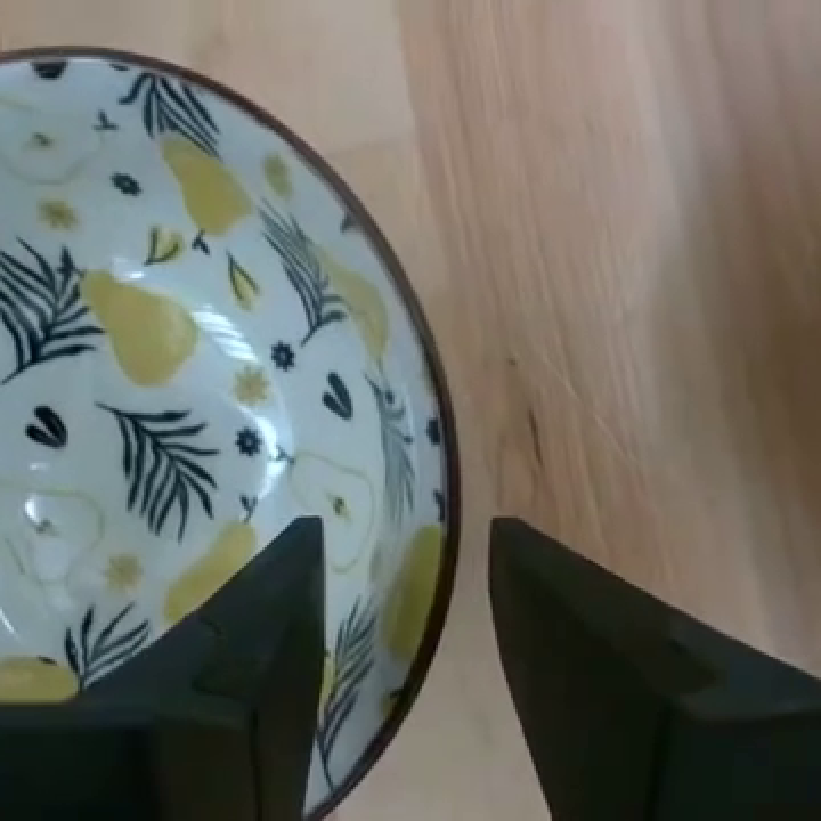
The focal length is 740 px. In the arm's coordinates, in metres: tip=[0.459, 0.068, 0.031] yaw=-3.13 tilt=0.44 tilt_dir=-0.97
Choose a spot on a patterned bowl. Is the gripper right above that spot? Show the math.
Patterned bowl: pixel (76, 366)
Where the gripper would land: (407, 539)
Offset right in the picture ~ -0.068 m
Offset up in the picture ~ 0.028 m
Picture right, in the arm's axes = (cos(yaw), sin(yaw)) = (cos(-3.13), sin(-3.13)) = (-1.000, -0.012)
Picture up, in the arm's axes = (-sin(yaw), cos(yaw)) = (0.012, -1.000)
Move = offset right * picture right + offset up * picture up = -0.068 * (-1.000, -0.012) + 0.028 * (0.012, -1.000) = (0.068, -0.027) m
Goal = tip + move = (0.459, 0.068) + (0.068, -0.027) = (0.527, 0.041) m
Distance to move = sqrt(0.068**2 + (-0.027)**2) = 0.073 m
Lined up (within 0.02 m)? 0.073 >= 0.02, so no
